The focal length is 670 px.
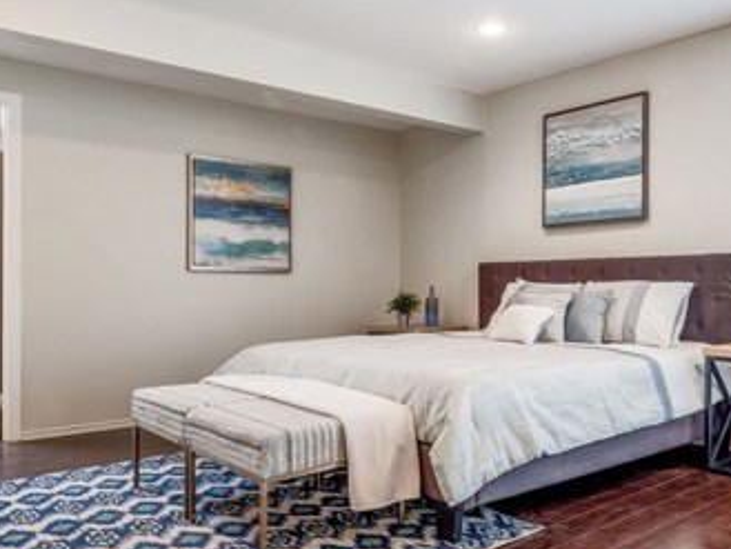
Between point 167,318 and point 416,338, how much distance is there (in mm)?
1926

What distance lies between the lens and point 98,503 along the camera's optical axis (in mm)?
3166

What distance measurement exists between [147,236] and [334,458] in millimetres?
3060

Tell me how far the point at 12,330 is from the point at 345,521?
2.83m

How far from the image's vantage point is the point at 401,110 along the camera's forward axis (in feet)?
16.5

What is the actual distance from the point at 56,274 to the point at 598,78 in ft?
12.9

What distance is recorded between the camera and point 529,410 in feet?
9.00

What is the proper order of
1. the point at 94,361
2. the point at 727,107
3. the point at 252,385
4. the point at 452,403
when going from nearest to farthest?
the point at 452,403 → the point at 252,385 → the point at 727,107 → the point at 94,361

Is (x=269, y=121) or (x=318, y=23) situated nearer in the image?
(x=318, y=23)

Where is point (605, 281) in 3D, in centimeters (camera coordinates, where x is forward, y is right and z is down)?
(441, 164, 5)

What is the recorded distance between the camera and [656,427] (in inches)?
133

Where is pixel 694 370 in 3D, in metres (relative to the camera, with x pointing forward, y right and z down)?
(3.48, 1.81, 0.53)

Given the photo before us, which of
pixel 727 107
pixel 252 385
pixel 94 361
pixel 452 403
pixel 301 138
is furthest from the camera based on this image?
pixel 301 138

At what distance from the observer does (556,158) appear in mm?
4866

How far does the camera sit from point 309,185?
19.3 feet

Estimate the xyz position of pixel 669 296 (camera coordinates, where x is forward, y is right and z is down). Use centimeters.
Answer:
(382, 182, 14)

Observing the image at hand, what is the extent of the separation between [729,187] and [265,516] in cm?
325

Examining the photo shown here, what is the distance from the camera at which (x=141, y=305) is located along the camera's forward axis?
5.05 meters

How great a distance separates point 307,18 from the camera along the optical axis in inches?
159

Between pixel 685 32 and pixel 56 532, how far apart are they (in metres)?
4.26

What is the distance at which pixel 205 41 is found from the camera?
13.5ft

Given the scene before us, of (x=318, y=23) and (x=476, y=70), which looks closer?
(x=318, y=23)

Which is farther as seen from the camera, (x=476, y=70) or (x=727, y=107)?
(x=476, y=70)
